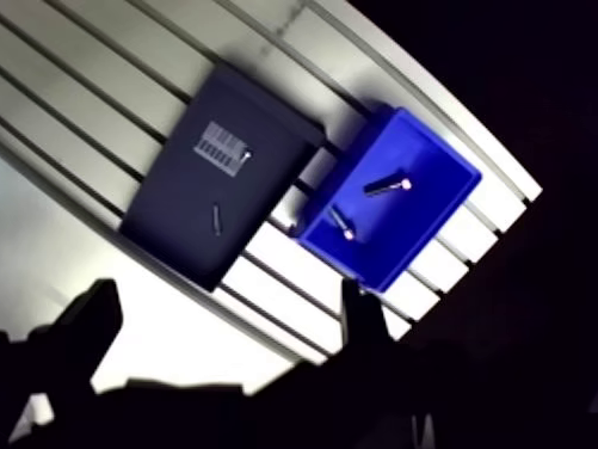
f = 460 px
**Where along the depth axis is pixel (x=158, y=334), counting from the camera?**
53.0 cm.

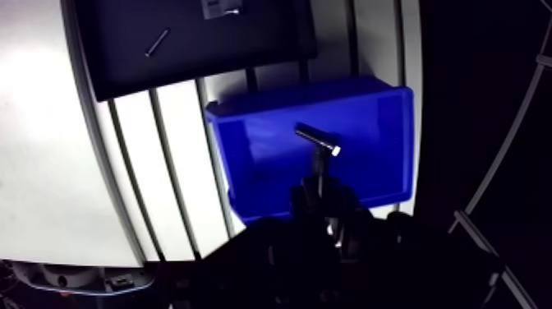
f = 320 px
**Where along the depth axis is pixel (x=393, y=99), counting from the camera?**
24.9 cm.

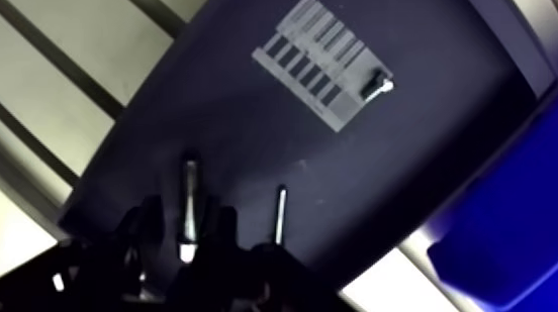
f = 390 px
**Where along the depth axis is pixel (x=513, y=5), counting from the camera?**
12.3 cm.

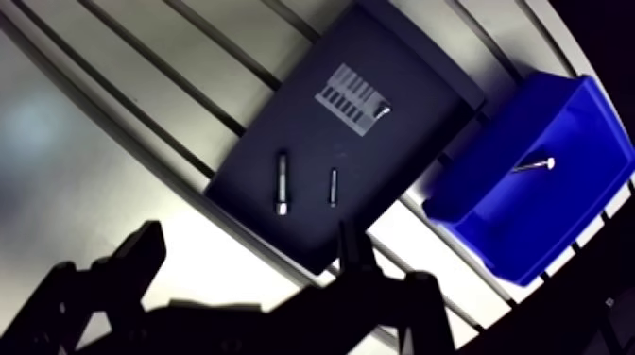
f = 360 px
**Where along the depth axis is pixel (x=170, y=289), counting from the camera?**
35.6 cm.

